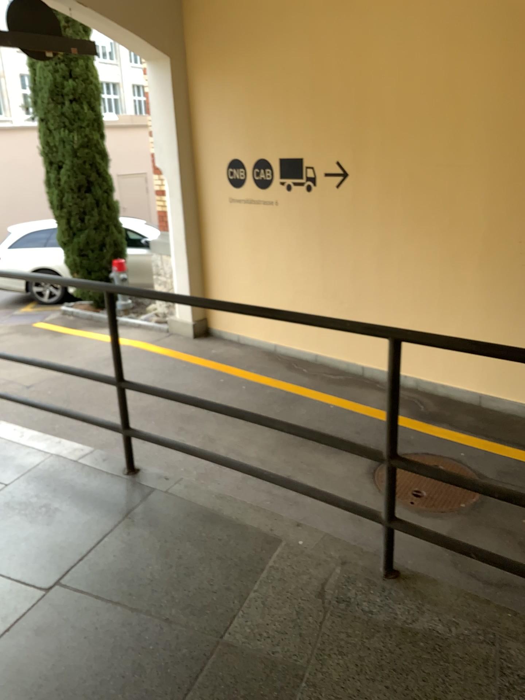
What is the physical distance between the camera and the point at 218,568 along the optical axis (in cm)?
218

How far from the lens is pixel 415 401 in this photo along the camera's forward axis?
4914mm

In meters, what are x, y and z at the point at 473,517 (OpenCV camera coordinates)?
(1.39, 1.15, 3.86)

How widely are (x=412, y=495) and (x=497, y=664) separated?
2277 millimetres

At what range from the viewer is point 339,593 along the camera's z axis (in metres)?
2.04

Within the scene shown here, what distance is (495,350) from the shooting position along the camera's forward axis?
172 cm

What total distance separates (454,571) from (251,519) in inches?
55.4

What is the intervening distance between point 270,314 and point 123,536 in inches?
42.6

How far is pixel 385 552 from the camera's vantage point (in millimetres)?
2078

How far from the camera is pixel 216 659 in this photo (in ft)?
5.91

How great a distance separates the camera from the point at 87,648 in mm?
1860

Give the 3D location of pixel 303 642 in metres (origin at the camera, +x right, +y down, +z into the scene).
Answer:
(0.13, 0.95, 1.85)

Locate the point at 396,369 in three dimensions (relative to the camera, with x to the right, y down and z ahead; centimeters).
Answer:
(42, 8, 183)

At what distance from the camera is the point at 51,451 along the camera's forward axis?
308 cm

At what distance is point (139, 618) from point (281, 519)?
2.40ft

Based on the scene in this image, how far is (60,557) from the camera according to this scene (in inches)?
89.4

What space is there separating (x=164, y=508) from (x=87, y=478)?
0.49 meters
